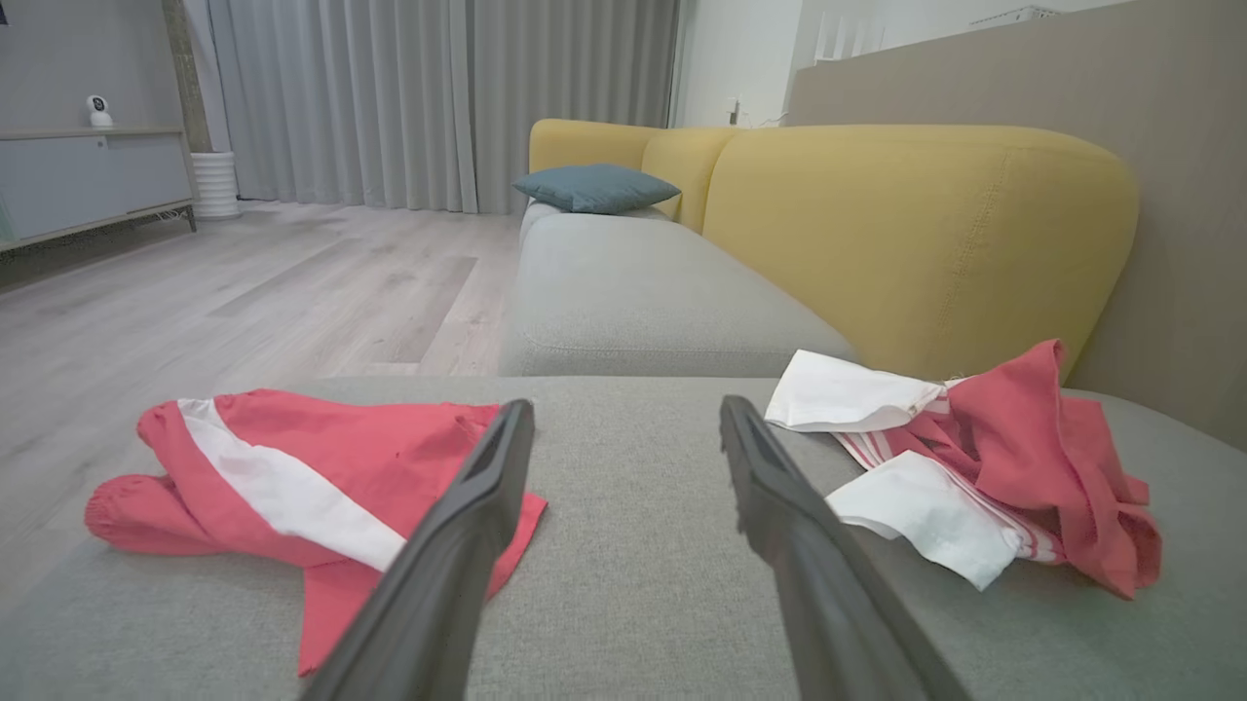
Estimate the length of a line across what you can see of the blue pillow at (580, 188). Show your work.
Actual size ~ 62.2 cm
Edge pixels: (517, 188), (678, 188)
Apparent size = 678 - 517 = 161 px
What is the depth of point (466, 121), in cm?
331.6
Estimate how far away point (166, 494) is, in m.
0.27
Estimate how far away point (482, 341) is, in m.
1.47
